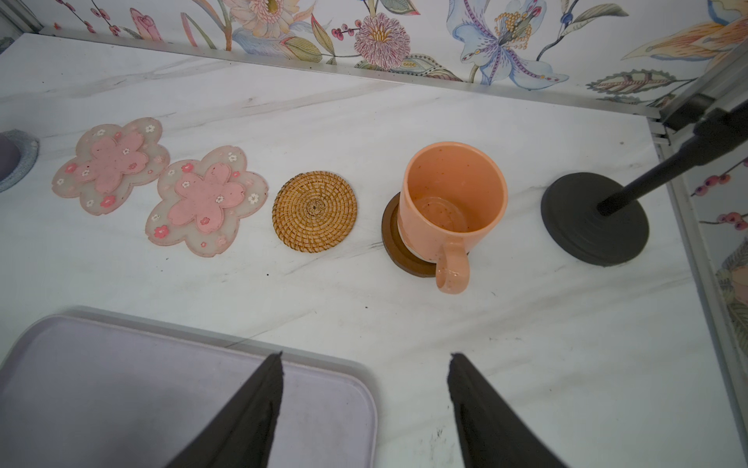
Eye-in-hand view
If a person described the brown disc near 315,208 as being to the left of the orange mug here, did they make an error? no
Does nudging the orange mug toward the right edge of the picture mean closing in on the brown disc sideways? no
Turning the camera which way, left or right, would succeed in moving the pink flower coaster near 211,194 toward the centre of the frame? left
